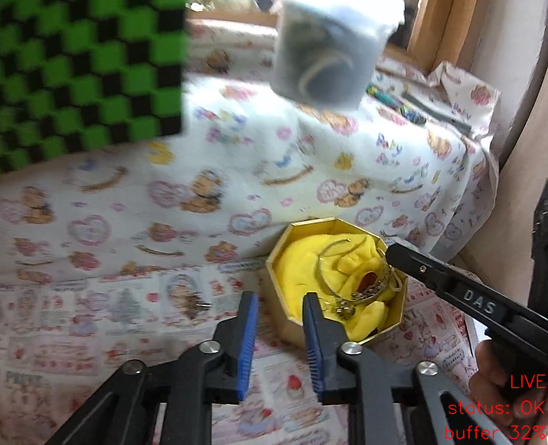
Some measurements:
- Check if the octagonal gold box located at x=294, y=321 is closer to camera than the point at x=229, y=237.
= yes
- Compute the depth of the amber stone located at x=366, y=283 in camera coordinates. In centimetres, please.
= 20.7
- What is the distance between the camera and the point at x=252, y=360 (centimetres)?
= 17.3
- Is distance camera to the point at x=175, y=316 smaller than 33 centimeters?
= yes
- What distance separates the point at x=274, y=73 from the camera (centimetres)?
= 17.5
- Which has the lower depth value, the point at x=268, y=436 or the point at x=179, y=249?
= point at x=268, y=436
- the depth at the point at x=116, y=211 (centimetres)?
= 15.7
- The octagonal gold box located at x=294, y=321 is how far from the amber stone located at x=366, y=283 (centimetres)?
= 8.2
